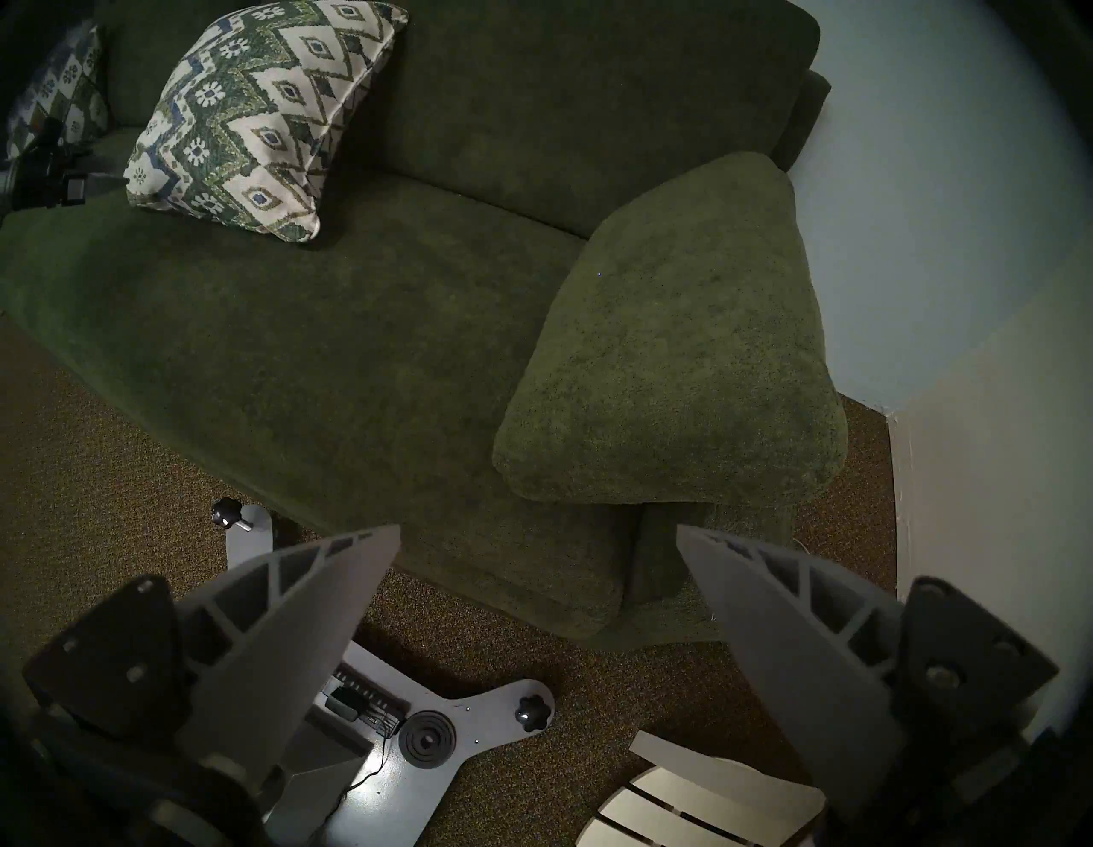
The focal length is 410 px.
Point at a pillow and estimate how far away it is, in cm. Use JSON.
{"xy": [677, 384], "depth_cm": 29.2}
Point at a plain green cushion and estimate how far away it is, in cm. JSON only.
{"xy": [339, 375], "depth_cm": 48.4}
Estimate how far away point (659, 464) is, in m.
0.30
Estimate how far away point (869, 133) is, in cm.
72.4
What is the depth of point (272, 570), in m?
0.07
